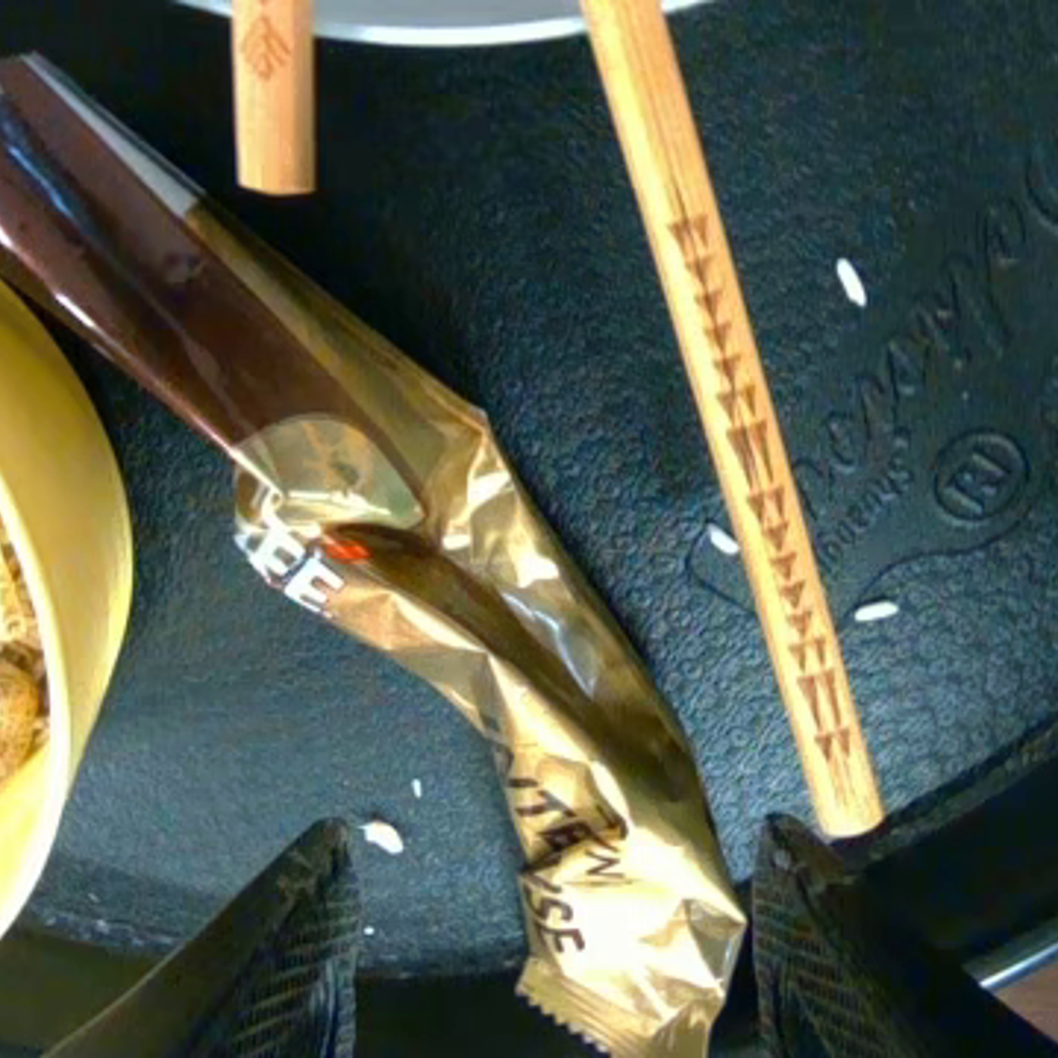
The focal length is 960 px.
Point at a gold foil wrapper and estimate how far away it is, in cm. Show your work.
Location: (395, 533)
Edge pixels: (4, 62), (724, 991)
Size in pixels = √((724 − 4)² + (991 − 62)²) = 1175 px
Actual size ≈ 14.8 cm
Distance from the camera = focal length × actual size ÷ size in pixels = 960 × 14.8 ÷ 1175 = 12.1 cm
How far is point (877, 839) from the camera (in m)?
0.158
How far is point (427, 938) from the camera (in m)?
0.168
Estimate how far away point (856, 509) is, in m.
0.141
